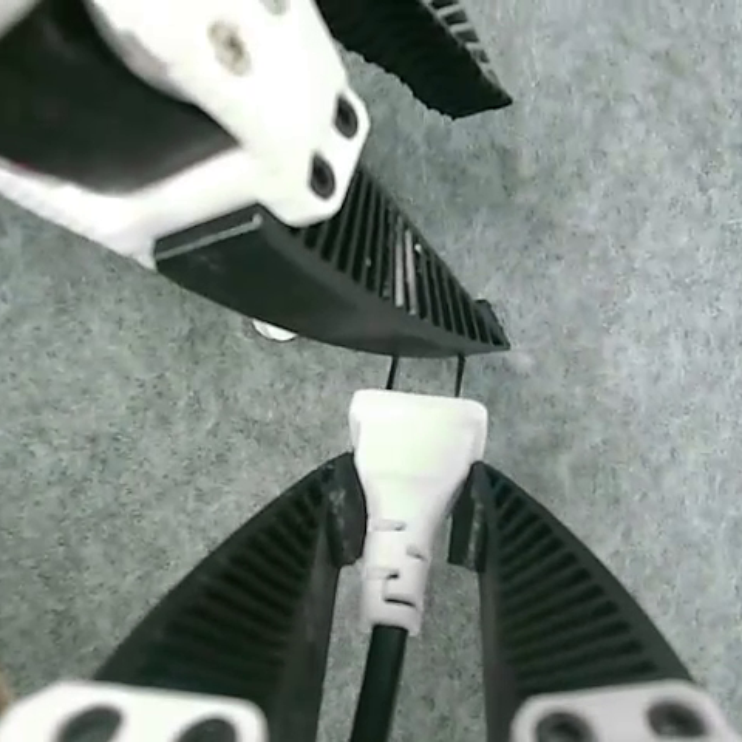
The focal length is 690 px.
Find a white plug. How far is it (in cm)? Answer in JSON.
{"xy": [418, 444], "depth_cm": 11.6}
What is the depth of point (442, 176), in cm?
21.0
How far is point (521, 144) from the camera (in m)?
0.220
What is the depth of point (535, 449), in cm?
23.0
